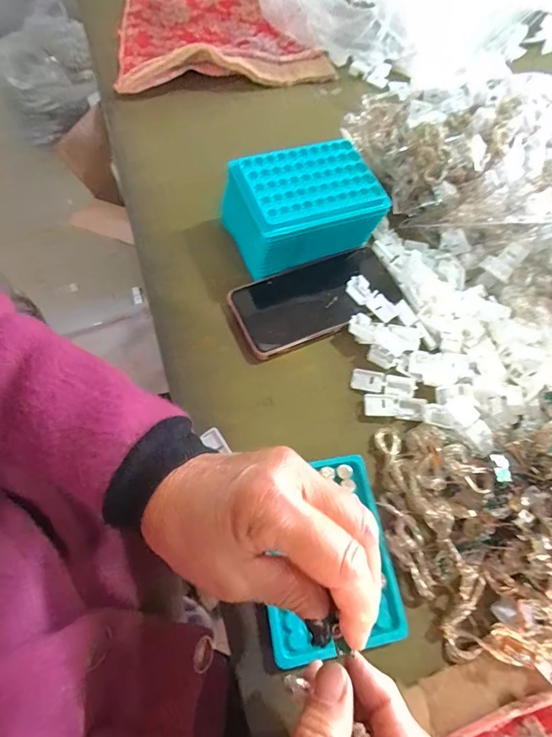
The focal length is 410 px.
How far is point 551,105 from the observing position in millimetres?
444

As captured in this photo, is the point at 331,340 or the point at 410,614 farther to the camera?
the point at 331,340

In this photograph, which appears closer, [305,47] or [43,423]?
[43,423]

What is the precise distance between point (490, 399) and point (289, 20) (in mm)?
578

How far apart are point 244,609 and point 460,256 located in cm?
37.4

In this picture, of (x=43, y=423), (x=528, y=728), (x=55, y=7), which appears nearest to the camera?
(x=43, y=423)

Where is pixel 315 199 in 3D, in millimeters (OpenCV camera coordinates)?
(36, -153, 371)

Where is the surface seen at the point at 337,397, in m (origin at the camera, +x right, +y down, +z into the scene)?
(0.056, 0.026, 0.374)

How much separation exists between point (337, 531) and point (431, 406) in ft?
0.693

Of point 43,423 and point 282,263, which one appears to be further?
point 282,263

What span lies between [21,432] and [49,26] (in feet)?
5.255

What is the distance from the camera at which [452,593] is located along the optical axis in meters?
0.315

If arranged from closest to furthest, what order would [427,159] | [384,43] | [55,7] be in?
1. [427,159]
2. [384,43]
3. [55,7]

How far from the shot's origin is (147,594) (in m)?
0.371

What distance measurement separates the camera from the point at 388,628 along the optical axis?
0.290 m

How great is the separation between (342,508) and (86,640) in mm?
229

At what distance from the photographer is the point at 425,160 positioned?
42.5cm

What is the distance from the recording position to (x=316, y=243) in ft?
1.272

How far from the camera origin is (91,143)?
1.092 metres

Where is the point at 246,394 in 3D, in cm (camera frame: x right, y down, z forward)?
(-2.6, 2.4, 36.8)

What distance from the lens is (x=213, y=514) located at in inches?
7.30

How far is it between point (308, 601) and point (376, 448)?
0.570 ft

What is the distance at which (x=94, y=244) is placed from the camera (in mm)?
1272
